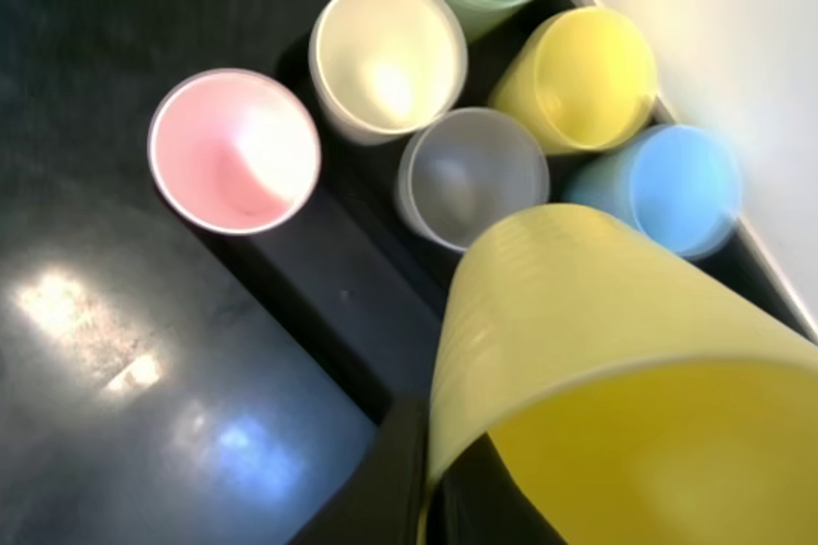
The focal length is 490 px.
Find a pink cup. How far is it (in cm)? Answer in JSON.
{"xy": [235, 149], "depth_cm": 24.3}
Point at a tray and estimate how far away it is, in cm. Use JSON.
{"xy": [326, 280], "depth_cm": 31.3}
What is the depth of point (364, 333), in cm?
31.9
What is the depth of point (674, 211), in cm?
28.8
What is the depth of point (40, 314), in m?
0.273
